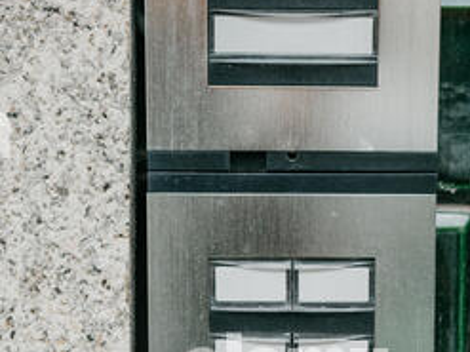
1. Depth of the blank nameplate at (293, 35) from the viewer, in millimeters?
Approx. 734 millimeters.
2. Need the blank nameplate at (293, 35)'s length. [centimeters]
Approx. 7.0 centimeters.
